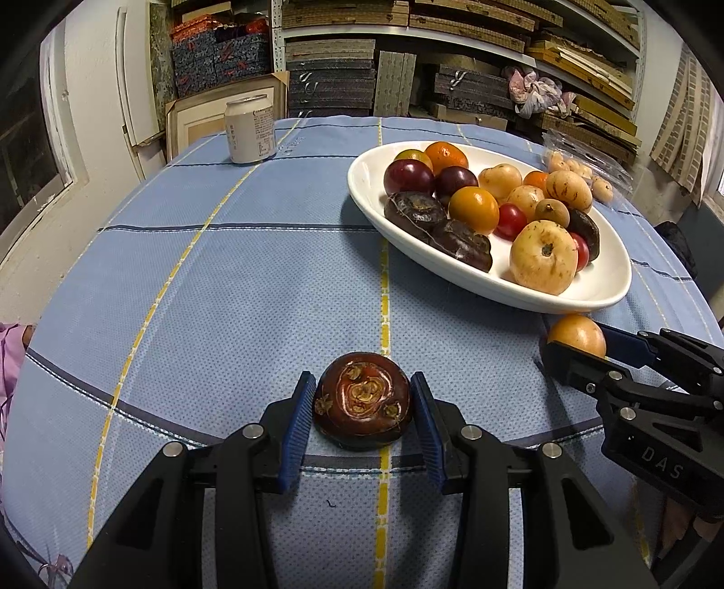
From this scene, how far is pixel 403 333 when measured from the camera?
0.486ft

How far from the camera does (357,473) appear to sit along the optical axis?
0.102 m

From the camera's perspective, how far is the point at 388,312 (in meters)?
0.157

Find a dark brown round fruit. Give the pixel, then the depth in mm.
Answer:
(362, 401), 103 mm

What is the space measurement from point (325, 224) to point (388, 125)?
34.4 centimetres

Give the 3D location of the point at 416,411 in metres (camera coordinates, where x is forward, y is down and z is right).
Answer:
(0.102, 0.040, 0.021)

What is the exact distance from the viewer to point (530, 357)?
139mm

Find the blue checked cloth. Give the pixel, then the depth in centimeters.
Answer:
[226, 281], 17.0 centimeters

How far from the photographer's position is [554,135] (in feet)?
1.061

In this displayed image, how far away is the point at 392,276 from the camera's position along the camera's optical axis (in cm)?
17.6

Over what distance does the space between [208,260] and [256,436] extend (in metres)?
0.157

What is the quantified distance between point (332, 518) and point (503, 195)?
266mm

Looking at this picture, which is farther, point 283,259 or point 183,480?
point 283,259

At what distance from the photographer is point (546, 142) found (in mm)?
330

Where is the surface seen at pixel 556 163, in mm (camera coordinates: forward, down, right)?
(332, -239, 320)

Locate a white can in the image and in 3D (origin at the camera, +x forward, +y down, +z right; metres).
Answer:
[250,130], at (0.270, -0.217, -0.138)

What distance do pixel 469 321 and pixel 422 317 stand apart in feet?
0.094

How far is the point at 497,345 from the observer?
0.472 feet

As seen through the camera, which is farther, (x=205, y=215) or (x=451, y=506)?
(x=205, y=215)

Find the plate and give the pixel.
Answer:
(367,181)

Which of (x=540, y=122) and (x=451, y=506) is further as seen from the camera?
(x=540, y=122)
